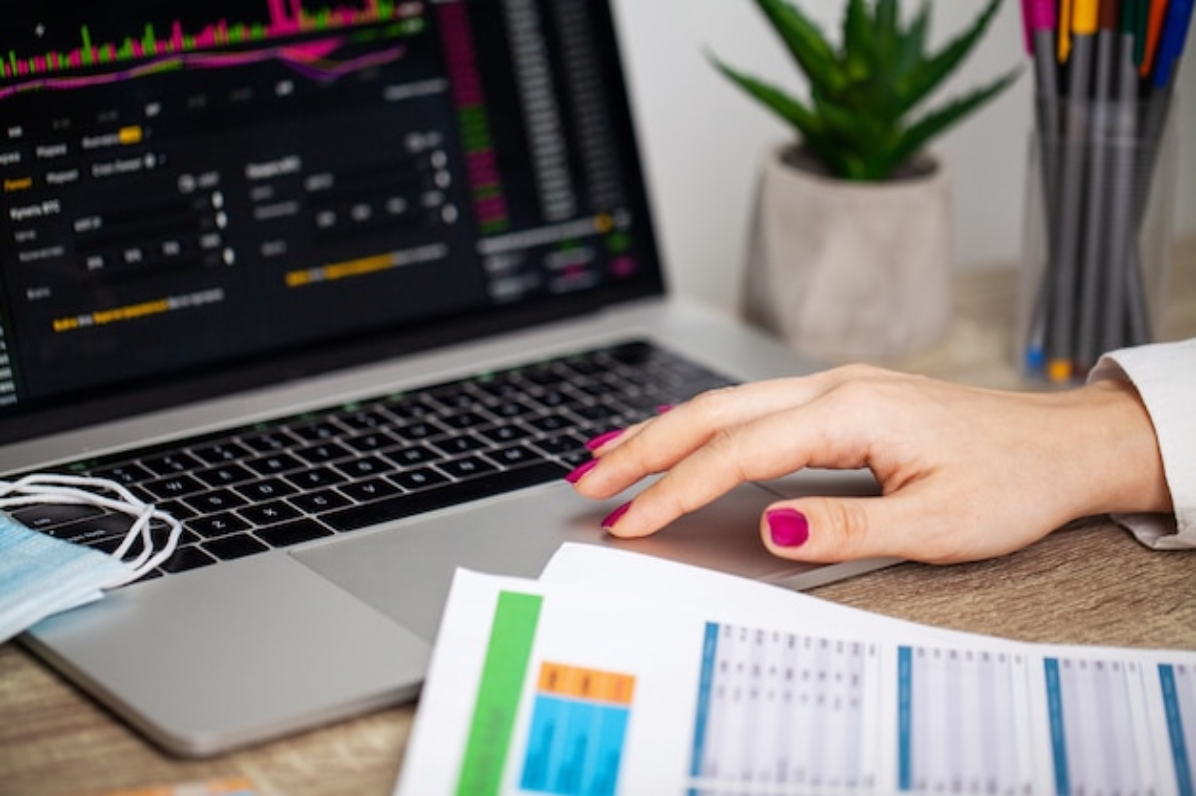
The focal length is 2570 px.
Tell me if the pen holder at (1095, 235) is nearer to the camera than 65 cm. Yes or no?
No

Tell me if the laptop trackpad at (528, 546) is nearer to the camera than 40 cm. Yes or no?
No

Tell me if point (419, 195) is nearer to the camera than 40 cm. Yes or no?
No

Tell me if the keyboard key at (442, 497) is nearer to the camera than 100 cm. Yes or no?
Yes

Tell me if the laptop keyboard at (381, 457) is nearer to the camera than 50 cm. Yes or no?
No

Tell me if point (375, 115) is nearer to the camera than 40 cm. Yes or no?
No

